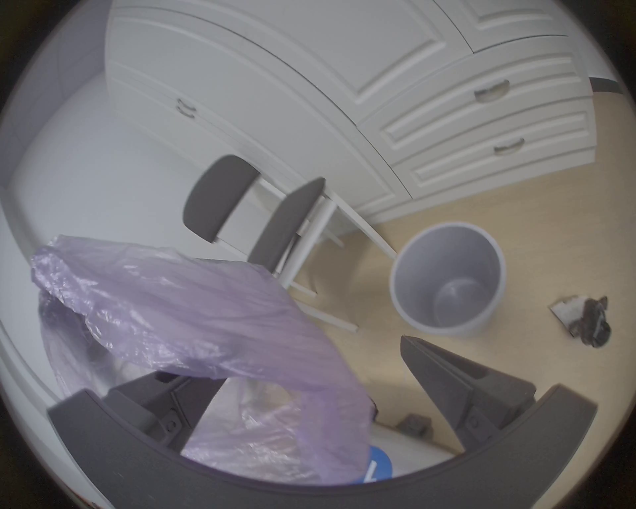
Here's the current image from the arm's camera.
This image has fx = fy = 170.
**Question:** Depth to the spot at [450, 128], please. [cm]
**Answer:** 33.9 cm

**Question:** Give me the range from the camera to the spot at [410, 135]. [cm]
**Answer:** 41.2 cm

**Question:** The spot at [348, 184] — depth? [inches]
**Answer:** 26.8 in

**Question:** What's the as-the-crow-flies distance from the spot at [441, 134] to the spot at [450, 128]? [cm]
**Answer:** 3.5 cm

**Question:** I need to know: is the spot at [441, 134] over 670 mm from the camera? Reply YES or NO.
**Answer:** NO

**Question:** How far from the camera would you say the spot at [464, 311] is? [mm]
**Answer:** 377 mm

